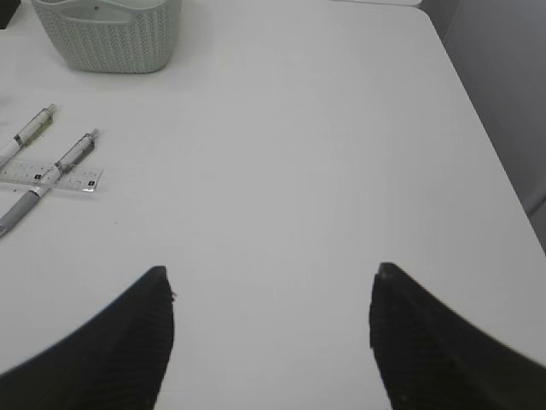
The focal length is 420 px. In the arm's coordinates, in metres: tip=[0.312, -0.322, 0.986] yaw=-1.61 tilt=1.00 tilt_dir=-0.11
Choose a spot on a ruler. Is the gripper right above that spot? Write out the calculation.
Ruler: pixel (51, 178)
Going straight down, the gripper lands at: (233, 390)
Error right in the picture ≈ -0.175 m
Error up in the picture ≈ 0.184 m
Picture right, in the arm's axes = (cos(yaw), sin(yaw)) = (cos(-1.61), sin(-1.61)) = (-0.039, -0.999)
Picture up, in the arm's axes = (-sin(yaw), cos(yaw)) = (0.999, -0.039)
Move = error right · picture right + error up · picture up = -0.175 · (-0.039, -0.999) + 0.184 · (0.999, -0.039) = (0.191, 0.168) m
Target = tip + move = (0.312, -0.322) + (0.191, 0.168) = (0.503, -0.154) m
Distance to move = √(0.191² + 0.168²) = 0.254 m
Lined up (within 0.02 m)? 0.254 ≥ 0.02, so no
